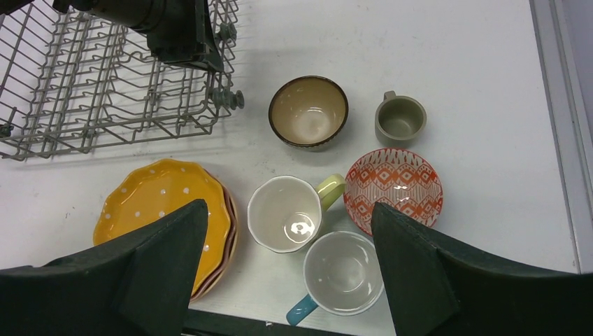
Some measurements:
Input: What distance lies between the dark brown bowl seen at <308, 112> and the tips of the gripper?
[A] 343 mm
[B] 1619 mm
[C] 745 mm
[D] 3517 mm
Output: [A] 343 mm
